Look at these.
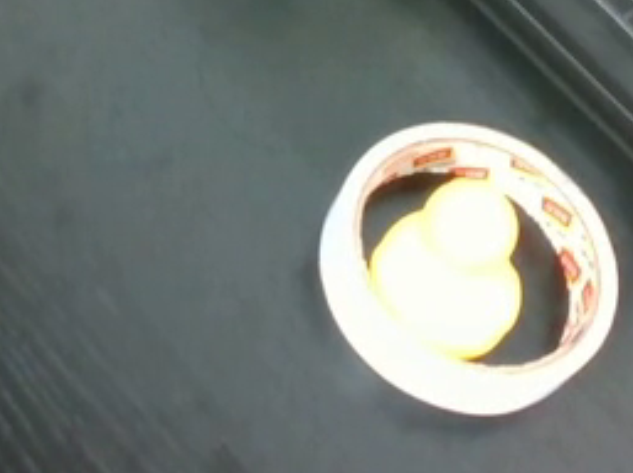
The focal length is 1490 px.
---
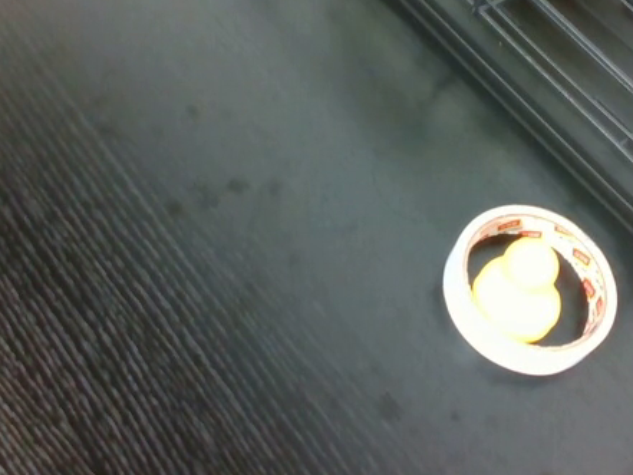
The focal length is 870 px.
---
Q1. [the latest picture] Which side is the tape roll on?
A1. Right

